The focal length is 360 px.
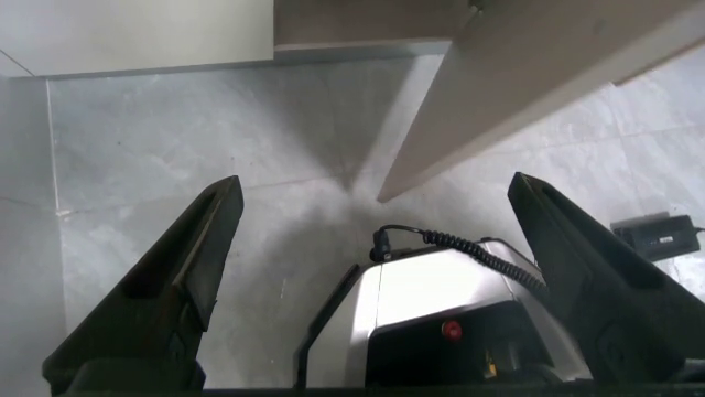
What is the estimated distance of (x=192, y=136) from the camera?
29.43 inches

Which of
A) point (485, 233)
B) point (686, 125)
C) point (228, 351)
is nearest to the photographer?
point (228, 351)

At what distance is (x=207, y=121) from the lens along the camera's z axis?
0.759 m

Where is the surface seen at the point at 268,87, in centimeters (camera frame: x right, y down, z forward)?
(-18.3, -25.9, 79.8)

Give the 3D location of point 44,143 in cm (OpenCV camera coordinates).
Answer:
(-56.5, -11.1, 65.7)

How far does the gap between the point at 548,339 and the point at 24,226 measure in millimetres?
860

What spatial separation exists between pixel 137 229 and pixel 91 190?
11.4 centimetres

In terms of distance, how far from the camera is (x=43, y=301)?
60.5 cm

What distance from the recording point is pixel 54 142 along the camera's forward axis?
26.88 inches

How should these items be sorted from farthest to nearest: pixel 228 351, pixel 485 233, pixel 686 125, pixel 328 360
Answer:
pixel 686 125 > pixel 485 233 > pixel 228 351 > pixel 328 360

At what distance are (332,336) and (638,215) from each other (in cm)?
92.3

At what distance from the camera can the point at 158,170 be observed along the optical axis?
724 millimetres

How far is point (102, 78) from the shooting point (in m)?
0.726

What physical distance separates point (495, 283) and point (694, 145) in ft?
3.109

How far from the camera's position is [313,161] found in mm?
795

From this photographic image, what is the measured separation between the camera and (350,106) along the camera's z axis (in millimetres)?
833

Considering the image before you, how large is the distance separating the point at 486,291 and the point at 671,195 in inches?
31.94

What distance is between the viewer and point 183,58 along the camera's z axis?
0.645 meters

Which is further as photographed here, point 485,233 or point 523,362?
point 485,233

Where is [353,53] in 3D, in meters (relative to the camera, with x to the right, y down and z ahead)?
(0.007, -0.331, 0.789)

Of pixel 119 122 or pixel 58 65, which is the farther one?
pixel 119 122

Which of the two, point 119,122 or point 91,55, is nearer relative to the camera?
point 91,55

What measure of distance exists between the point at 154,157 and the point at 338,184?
0.383m
